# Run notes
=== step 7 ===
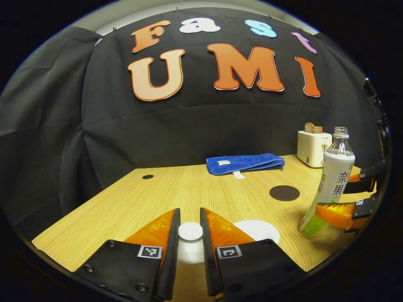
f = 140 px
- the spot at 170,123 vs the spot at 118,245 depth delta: 58 centimetres
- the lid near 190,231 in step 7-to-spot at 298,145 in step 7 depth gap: 46 centimetres
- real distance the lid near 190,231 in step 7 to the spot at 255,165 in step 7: 49 centimetres
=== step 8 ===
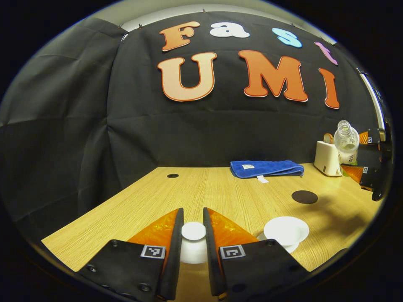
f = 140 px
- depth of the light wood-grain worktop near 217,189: 47 centimetres
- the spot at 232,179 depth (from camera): 55 centimetres
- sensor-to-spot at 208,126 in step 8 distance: 66 centimetres
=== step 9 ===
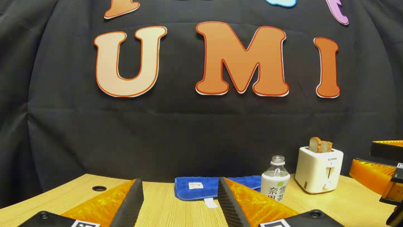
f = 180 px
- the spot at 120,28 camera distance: 63 centimetres
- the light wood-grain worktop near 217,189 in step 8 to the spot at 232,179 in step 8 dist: 11 centimetres
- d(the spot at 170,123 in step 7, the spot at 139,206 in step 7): 46 centimetres
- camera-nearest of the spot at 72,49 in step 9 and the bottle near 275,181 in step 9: The bottle near 275,181 in step 9
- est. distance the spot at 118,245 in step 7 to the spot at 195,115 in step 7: 62 centimetres
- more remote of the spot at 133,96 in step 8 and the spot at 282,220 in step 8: The spot at 133,96 in step 8
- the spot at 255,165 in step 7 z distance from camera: 53 centimetres
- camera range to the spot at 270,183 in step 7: 41 centimetres
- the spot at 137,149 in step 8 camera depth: 70 centimetres
